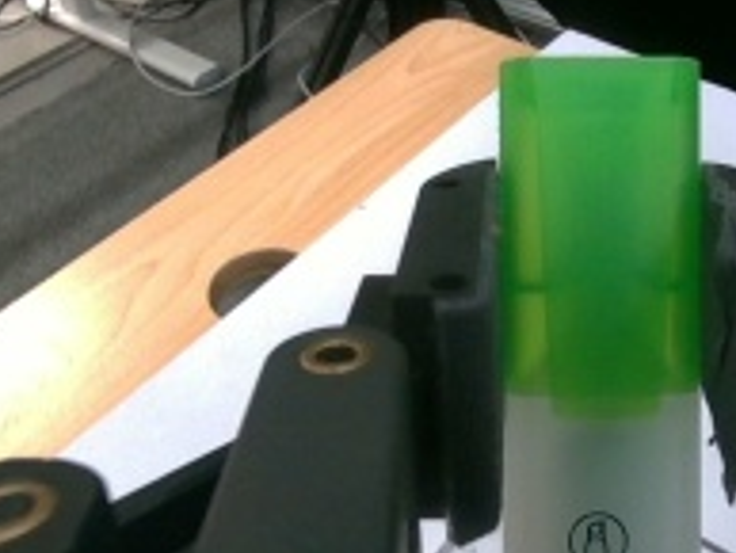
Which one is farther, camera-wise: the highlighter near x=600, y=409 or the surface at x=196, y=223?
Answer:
The surface at x=196, y=223.
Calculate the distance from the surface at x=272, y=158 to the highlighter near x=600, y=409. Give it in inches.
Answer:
15.9 in.
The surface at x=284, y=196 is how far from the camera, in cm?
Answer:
45.0 cm.
